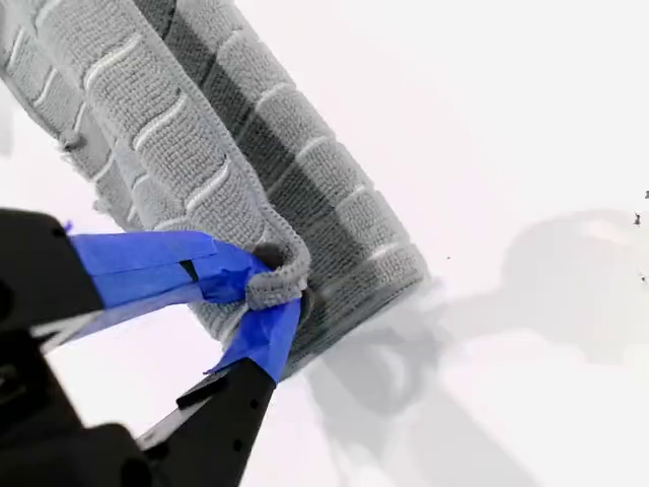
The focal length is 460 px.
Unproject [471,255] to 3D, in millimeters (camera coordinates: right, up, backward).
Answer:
(57, -5, -182)

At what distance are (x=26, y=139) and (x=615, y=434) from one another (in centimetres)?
34.7

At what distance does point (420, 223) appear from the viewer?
0.613 ft

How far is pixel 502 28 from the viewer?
152 millimetres

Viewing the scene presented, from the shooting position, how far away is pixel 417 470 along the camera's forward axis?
21.6 cm

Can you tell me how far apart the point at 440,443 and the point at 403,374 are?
3.6 cm

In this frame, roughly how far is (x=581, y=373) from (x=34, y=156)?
318 millimetres

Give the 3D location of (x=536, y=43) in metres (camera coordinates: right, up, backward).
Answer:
(0.068, 0.065, -0.150)

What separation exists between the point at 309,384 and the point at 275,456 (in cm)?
4.8

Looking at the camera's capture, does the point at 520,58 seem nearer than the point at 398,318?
Yes

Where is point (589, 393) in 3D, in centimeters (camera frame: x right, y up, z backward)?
(10.2, -5.8, -17.9)

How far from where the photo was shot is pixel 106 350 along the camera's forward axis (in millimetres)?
261

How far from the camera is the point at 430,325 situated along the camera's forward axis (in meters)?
0.197

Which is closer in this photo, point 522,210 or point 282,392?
point 522,210

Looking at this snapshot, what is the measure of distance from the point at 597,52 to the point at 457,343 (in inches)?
4.67

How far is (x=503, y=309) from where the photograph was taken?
183 millimetres

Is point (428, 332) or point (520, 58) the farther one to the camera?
point (428, 332)

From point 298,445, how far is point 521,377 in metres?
0.114

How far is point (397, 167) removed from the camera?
18.2 cm

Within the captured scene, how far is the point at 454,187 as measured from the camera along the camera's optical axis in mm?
176

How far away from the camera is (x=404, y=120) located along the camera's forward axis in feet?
0.576
